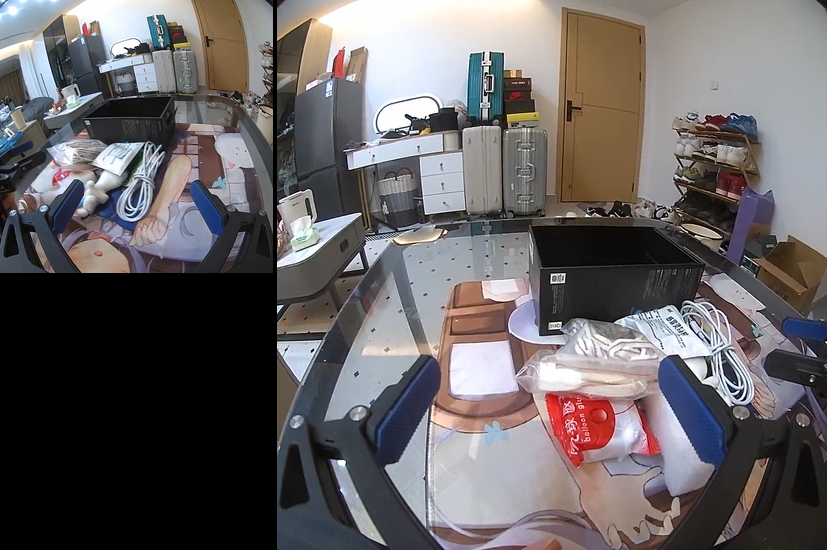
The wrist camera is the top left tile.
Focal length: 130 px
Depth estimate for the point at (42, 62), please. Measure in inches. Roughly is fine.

Maybe 86 in.

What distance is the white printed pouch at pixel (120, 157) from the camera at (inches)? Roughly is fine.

About 8 in from the camera.

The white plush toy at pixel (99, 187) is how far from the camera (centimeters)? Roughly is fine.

Looks like 16 cm.

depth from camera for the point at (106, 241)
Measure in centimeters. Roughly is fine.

The camera is 11 cm from the point at (106, 241).

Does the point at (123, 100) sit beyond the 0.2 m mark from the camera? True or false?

true

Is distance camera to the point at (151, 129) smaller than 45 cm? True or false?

true

